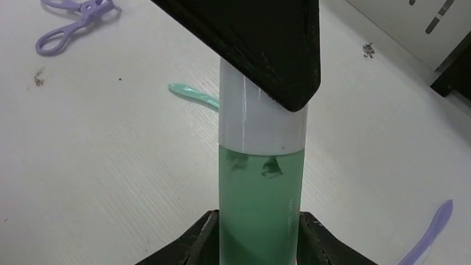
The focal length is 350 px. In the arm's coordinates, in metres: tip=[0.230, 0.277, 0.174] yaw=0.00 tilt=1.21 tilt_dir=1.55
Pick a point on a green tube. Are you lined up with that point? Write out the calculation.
Green tube: pixel (259, 185)
Going straight down, the gripper lands at: (257, 219)
Error right in the picture ≈ -0.001 m
Error up in the picture ≈ 0.005 m
Picture right, in the arm's axes = (cos(yaw), sin(yaw)) = (cos(0.00), sin(0.00)) = (1.000, 0.000)
Picture up, in the arm's axes = (-sin(yaw), cos(yaw)) = (0.000, 1.000)
Move = error right × picture right + error up × picture up = -0.001 × (1.000, 0.000) + 0.005 × (0.000, 1.000) = (-0.001, 0.005) m
New position = tip + move = (0.230, 0.277) + (-0.001, 0.005) = (0.229, 0.282) m
Length of the move = √((-0.001)² + 0.005²) = 0.005 m
Lined up (within 0.02 m)? 0.005 < 0.02, so yes
